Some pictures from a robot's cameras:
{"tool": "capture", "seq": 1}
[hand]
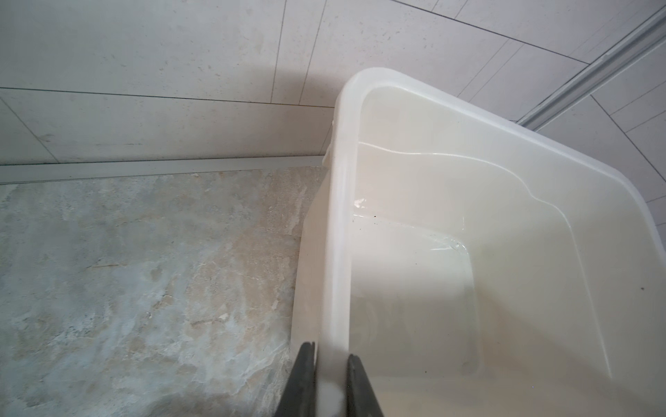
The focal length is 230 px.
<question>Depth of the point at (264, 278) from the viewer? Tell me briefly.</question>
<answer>That's 26.4 cm.</answer>
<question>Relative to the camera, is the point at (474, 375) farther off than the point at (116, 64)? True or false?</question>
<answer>True.</answer>
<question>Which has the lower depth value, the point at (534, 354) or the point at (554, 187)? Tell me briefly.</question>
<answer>The point at (554, 187) is the nearer one.</answer>
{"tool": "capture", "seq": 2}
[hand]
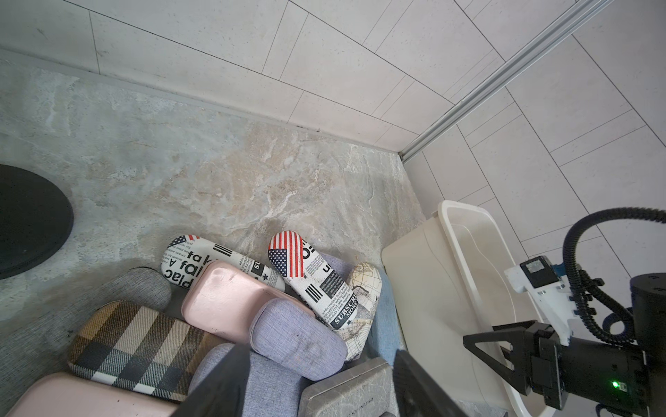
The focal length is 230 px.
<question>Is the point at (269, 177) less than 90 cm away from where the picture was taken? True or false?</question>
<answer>True.</answer>
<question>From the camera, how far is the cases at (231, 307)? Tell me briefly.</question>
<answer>27.0 cm or so.</answer>
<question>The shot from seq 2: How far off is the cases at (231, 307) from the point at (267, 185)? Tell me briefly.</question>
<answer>Just about 21.5 cm.</answer>
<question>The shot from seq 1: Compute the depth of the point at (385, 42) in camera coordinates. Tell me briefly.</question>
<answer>The camera is 25.1 cm from the point at (385, 42).</answer>
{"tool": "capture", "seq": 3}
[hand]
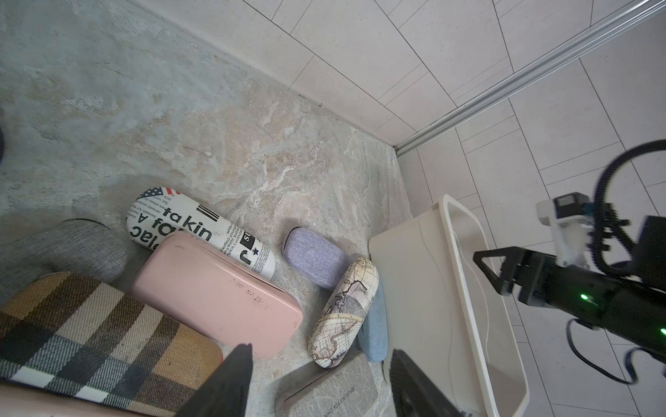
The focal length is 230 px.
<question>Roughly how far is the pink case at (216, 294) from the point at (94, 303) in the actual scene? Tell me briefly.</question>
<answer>It's about 8.4 cm.</answer>
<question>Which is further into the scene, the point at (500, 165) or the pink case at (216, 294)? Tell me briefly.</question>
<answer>Probably the point at (500, 165).</answer>
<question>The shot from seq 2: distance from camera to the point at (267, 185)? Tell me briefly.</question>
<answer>Close to 42.1 cm.</answer>
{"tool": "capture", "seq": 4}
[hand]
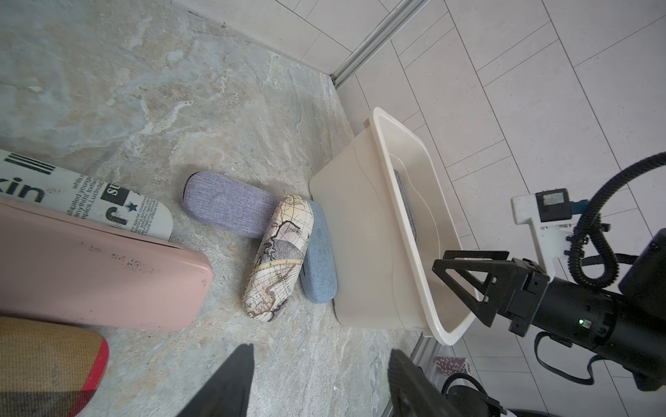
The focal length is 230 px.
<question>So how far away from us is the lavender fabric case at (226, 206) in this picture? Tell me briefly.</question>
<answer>28.1 cm or so.</answer>
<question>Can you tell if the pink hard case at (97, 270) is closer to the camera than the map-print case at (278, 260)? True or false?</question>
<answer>True.</answer>
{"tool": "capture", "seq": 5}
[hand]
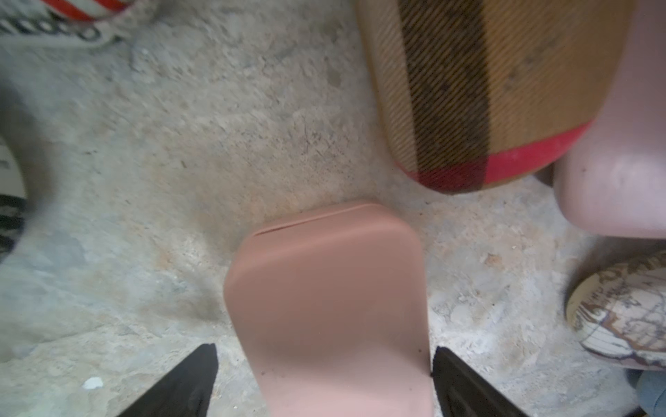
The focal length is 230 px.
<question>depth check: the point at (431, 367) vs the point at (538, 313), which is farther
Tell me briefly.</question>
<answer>That's the point at (538, 313).</answer>
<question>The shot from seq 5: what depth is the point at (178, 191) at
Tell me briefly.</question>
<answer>I'd say 8.6 cm.</answer>
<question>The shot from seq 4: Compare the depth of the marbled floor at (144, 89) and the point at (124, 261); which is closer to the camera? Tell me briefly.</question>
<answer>The point at (124, 261), by the look of it.</answer>
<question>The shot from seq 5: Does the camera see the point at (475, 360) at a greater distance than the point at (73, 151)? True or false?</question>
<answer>True.</answer>
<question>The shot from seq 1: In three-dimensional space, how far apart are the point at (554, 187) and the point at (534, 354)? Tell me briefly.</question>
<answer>Roughly 18.2 cm.</answer>
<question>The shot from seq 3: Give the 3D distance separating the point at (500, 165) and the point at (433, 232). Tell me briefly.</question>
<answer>roughly 37.6 cm</answer>
